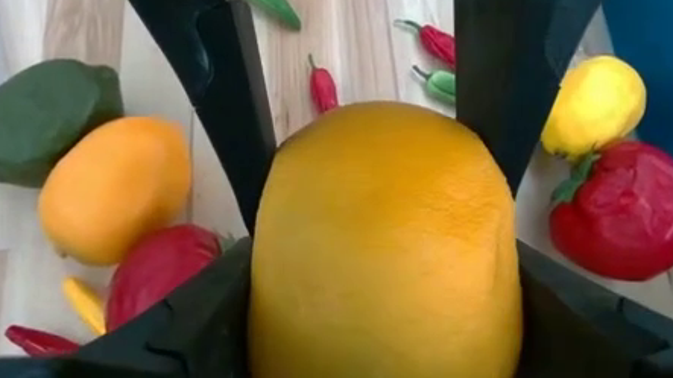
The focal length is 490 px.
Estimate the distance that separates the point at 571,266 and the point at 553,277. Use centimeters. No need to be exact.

21 centimetres.

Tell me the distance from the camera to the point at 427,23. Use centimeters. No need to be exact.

31 centimetres.

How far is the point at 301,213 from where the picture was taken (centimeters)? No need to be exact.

8 centimetres.

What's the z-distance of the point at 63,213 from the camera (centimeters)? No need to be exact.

22 centimetres.

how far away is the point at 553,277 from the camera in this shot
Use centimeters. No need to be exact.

8 centimetres.

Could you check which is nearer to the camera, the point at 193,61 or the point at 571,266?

The point at 193,61.

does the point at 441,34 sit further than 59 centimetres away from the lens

No.

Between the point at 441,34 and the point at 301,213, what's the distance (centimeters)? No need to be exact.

25 centimetres.

